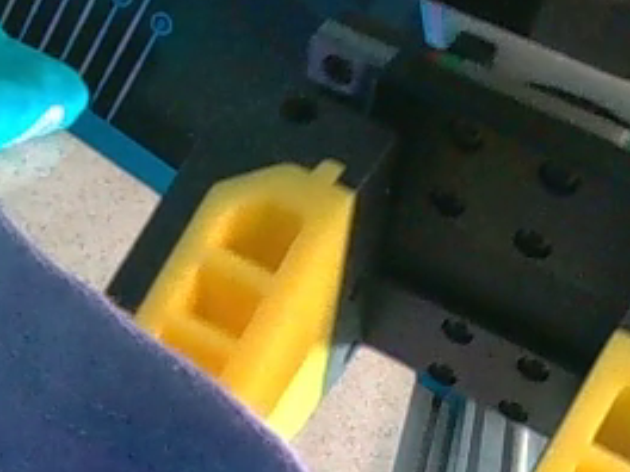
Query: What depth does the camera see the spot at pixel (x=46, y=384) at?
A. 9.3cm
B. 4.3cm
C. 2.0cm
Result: A
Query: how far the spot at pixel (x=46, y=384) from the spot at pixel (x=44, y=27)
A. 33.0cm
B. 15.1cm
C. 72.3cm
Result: C
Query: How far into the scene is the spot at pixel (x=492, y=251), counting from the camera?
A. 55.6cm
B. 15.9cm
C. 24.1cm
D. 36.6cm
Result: B
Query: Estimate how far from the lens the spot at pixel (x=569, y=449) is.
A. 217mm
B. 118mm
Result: B
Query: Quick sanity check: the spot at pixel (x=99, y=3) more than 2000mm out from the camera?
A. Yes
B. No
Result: B
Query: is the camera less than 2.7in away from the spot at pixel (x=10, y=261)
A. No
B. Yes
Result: A
